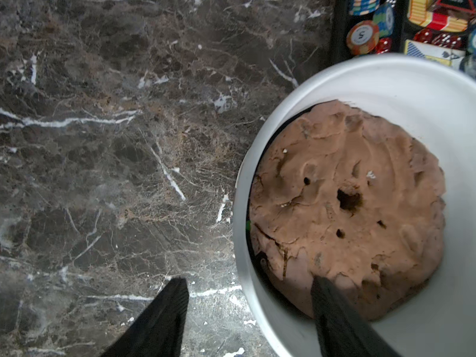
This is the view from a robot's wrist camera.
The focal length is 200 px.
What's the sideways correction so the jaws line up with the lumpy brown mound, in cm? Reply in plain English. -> My estimate is 8.6 cm to the right.
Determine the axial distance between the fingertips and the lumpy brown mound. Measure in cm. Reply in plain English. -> 8.2 cm in the pointing direction.
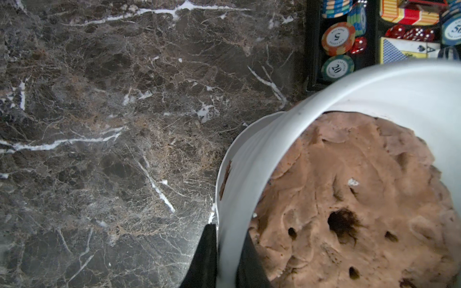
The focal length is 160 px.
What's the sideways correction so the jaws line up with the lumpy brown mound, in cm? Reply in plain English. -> My estimate is 9.2 cm to the right.
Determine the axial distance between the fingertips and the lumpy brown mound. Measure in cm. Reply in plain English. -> 1.5 cm in the pointing direction.
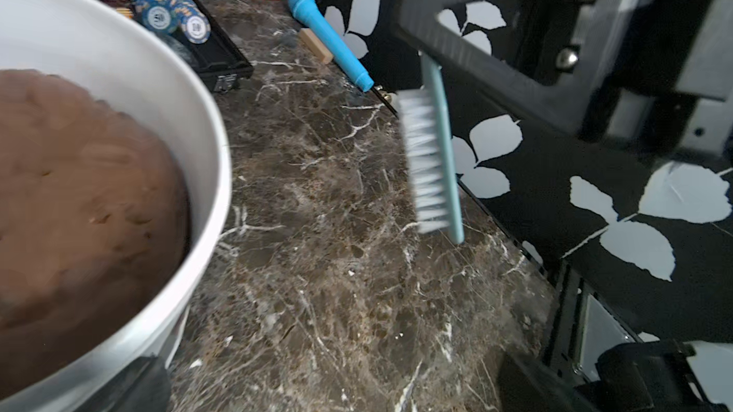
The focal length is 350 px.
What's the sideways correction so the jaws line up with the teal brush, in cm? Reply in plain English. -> My estimate is 4.1 cm to the right.
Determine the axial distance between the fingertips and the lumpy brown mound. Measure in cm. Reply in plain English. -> 7.6 cm in the pointing direction.
